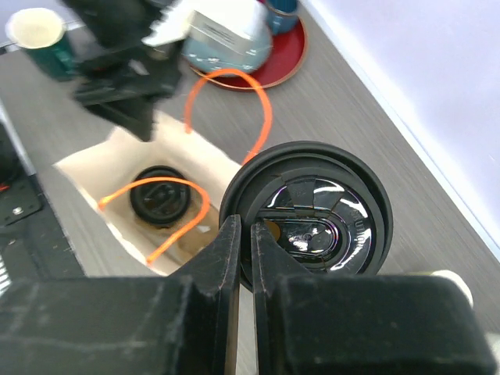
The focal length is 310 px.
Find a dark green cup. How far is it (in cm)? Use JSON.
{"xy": [39, 31], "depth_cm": 50.9}
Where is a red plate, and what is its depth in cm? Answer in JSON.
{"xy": [285, 60], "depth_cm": 69.7}
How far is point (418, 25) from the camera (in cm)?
58.9
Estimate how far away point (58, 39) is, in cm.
51.4
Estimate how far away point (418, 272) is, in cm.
60.5
